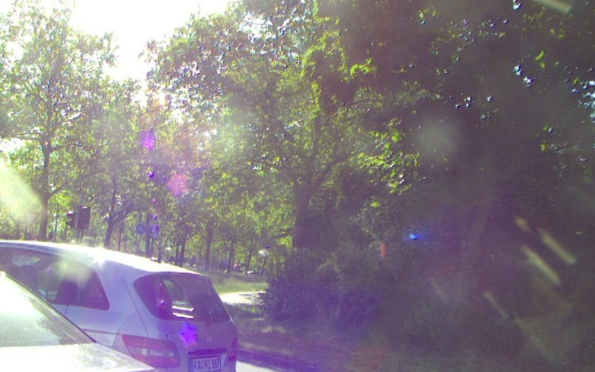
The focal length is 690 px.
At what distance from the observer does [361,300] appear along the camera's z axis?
15734 millimetres

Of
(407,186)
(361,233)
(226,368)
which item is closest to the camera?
(226,368)

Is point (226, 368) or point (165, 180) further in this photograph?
point (165, 180)

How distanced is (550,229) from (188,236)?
54.6 ft

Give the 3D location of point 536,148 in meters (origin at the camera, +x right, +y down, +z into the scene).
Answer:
(3.81, -0.53, 12.39)

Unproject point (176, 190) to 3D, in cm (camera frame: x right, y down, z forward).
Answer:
(-549, 16, 3113)

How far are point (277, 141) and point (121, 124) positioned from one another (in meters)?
7.73

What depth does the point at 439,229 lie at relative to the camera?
698 inches

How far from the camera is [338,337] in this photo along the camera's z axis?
609 inches

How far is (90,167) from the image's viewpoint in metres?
31.6

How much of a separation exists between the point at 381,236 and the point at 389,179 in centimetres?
530

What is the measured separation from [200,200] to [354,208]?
49.4 feet

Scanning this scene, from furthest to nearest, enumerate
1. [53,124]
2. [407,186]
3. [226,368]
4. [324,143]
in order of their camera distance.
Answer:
[53,124], [324,143], [407,186], [226,368]

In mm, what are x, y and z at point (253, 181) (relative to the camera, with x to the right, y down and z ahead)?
(-1814, -151, 28227)

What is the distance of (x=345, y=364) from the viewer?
1296cm

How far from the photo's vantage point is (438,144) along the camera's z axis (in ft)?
41.6

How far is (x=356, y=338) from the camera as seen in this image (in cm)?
1536

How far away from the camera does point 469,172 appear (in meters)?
15.0

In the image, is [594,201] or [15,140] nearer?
[594,201]

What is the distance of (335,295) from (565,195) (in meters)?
5.42

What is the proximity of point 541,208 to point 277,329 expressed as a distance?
21.2 feet

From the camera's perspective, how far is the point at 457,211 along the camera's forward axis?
14.4 meters

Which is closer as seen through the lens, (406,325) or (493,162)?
(493,162)
